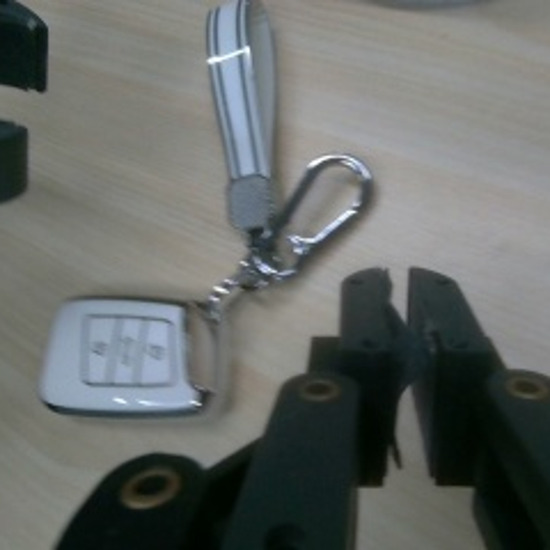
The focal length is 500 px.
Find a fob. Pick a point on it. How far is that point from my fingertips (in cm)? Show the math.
Where the fingertips would meet: at (388, 303), depth ≈ 11.2 cm
Fob: at (136, 358), depth ≈ 15.3 cm
Forward = object depth - fingertip depth = 15.3 - 11.2 = 4.1 cm
Right of the fingertips ≈ -7.5 cm
Down from the fingertips ≈ 1.9 cm
Straight-line distance = √(forward² + right² + down²) = √(4.1² + (-7.5)² + 1.9²) = 8.8 cm
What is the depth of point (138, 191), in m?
0.190
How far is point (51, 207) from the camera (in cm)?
20.2
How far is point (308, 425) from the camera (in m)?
0.063
